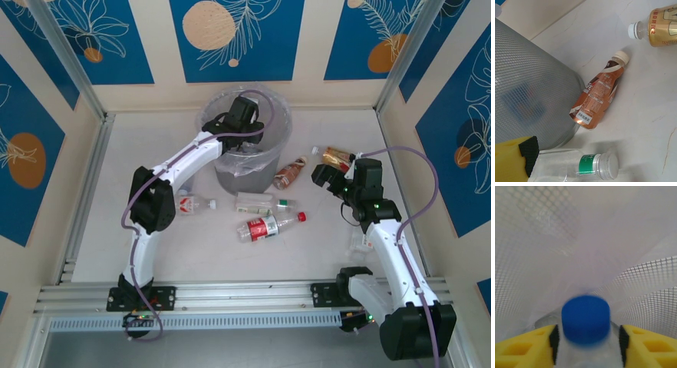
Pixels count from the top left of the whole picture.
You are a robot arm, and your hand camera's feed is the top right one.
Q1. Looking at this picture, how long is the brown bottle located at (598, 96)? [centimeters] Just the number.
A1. 16.3

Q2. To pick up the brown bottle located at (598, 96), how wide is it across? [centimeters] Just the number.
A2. 5.3

